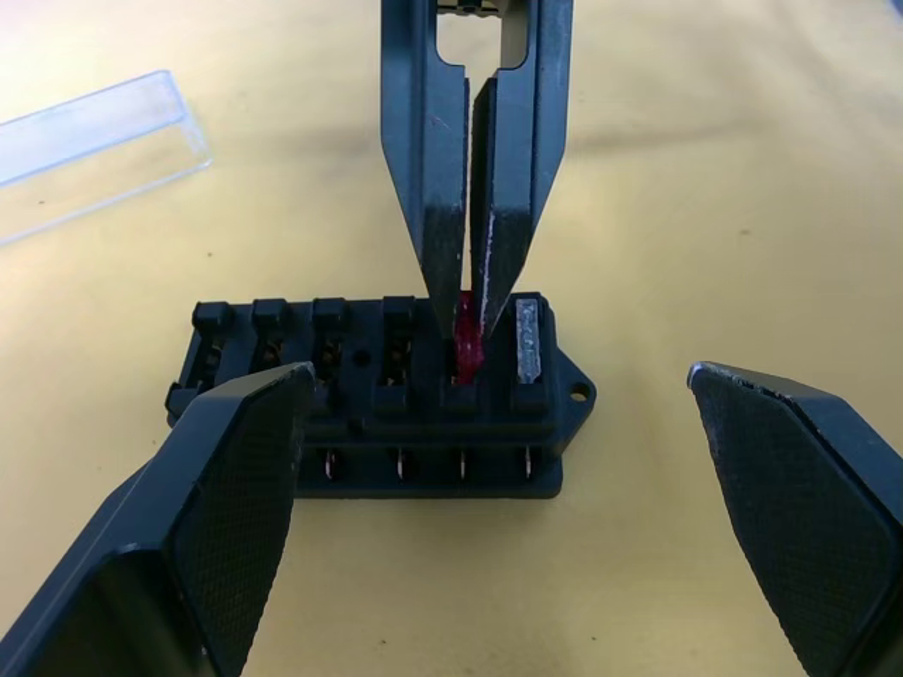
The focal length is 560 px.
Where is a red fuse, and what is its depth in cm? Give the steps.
Location: (469, 337)
Edge pixels: (464, 291), (471, 382)
Apparent span = sqrt((471 - 464)**2 + (382 - 291)**2) = 91 px
True span ~ 2.0 cm
Distance = focal length * true span / apparent span = 560 * 2.0 / 91 = 12.3 cm
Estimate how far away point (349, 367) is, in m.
0.130
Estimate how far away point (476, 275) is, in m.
0.107
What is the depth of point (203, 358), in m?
0.137
